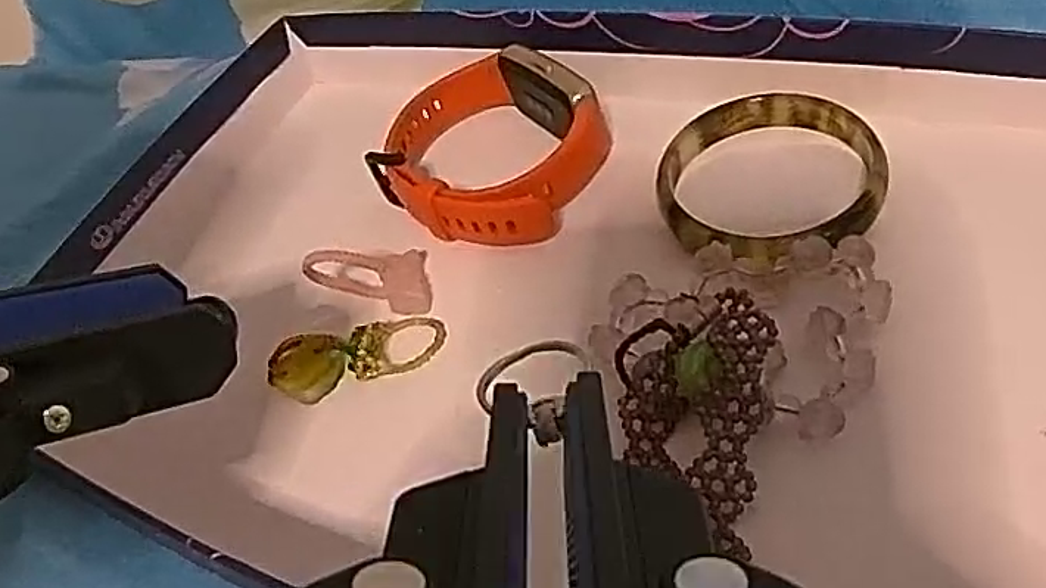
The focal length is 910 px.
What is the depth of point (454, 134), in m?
0.291
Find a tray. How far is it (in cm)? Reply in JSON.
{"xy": [1027, 467], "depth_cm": 15.8}
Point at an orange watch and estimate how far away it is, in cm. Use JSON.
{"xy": [560, 102], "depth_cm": 26.1}
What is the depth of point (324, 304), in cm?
24.8
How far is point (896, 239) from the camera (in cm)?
21.1
